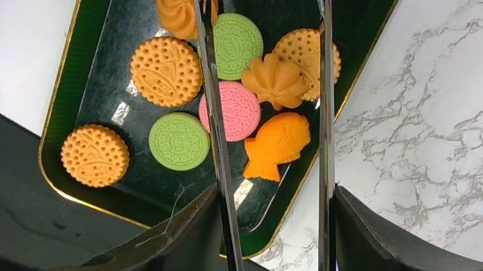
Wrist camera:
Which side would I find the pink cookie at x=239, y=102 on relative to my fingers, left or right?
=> left
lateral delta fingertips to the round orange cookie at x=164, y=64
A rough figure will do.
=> left 75 mm
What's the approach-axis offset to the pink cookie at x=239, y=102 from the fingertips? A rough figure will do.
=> 102 mm
